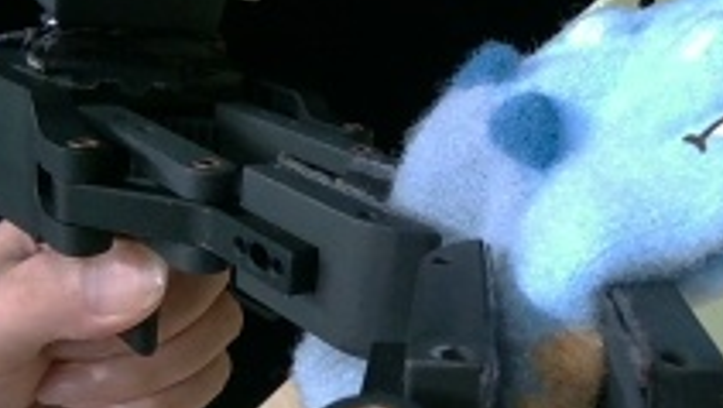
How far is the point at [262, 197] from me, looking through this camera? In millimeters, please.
approx. 137 millimeters
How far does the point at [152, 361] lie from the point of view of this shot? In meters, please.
approx. 0.20 meters
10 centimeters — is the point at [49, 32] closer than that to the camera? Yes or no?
no
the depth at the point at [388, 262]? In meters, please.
approx. 0.12 meters
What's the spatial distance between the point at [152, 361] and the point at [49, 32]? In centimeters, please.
approx. 8 centimeters
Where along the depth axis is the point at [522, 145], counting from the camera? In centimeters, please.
approx. 12 centimeters
